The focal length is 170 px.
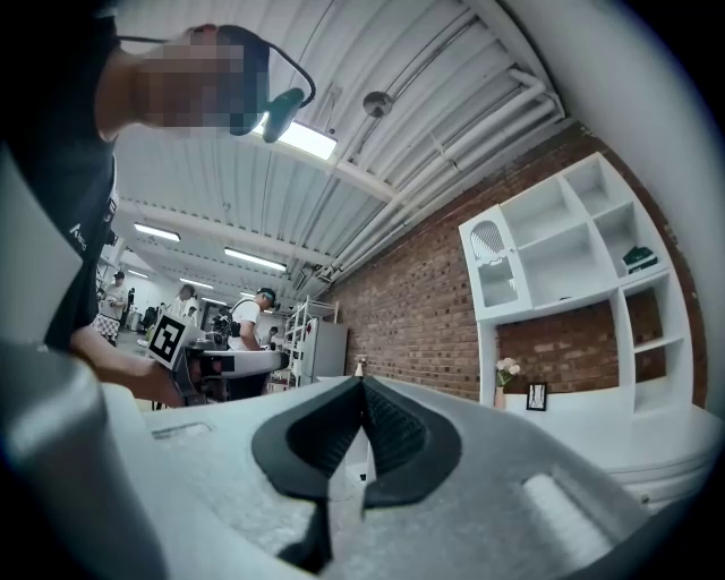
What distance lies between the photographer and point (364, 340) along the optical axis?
236.2cm

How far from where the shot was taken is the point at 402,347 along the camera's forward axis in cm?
171.2

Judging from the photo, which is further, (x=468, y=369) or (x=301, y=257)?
(x=301, y=257)

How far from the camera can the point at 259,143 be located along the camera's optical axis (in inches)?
44.96

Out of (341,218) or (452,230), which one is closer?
(452,230)

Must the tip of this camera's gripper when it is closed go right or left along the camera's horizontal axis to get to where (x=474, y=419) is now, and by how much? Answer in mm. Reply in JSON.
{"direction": "right", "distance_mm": 53}

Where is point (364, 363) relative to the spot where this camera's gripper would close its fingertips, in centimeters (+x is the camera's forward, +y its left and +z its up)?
(210.9, 1.7, -101.0)

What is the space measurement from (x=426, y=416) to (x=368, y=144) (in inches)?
80.65

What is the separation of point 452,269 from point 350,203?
1.595 m

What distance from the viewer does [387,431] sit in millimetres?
79

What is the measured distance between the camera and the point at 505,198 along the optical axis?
41.86 inches

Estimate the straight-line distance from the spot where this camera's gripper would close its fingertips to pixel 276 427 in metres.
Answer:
0.064

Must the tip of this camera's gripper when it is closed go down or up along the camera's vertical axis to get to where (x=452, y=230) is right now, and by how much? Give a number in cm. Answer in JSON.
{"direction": "up", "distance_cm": 59.4}

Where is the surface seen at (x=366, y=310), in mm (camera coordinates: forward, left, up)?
(2512, -8, -374)

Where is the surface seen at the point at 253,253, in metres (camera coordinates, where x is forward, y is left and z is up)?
(3.261, 2.449, 0.713)

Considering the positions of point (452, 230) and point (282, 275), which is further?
point (282, 275)

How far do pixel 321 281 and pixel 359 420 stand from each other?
388.1 cm

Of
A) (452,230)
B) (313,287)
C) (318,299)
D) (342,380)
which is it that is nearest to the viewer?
(342,380)

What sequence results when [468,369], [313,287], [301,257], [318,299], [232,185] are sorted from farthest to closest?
1. [318,299]
2. [313,287]
3. [301,257]
4. [232,185]
5. [468,369]

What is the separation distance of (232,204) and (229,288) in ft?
11.399

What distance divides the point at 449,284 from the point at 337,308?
2.426 metres

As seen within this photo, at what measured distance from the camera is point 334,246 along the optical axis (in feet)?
10.383

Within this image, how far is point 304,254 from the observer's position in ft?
10.415

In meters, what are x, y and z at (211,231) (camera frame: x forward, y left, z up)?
(2.328, 2.755, 0.968)

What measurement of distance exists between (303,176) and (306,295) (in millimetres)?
3525

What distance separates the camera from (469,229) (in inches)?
39.24

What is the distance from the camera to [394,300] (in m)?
2.017
